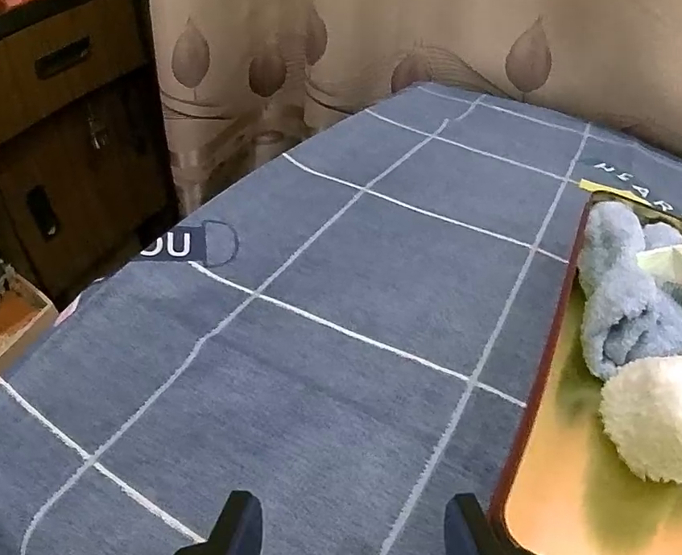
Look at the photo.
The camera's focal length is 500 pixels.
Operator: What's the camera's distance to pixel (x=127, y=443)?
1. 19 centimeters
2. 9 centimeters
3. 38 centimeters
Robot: 1
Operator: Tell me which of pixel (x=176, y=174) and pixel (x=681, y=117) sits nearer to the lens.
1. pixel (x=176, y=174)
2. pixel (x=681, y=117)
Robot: 2
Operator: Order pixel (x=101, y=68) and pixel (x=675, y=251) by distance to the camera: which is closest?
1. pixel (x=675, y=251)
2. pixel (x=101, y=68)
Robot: 1
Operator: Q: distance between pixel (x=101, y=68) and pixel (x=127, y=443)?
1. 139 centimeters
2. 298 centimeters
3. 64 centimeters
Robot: 3
